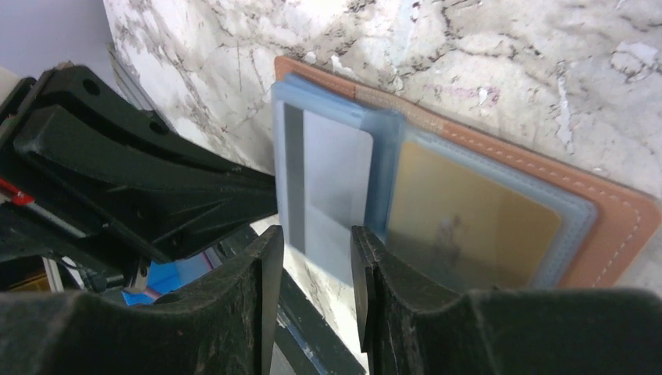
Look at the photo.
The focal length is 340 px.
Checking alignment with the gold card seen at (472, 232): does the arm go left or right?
right
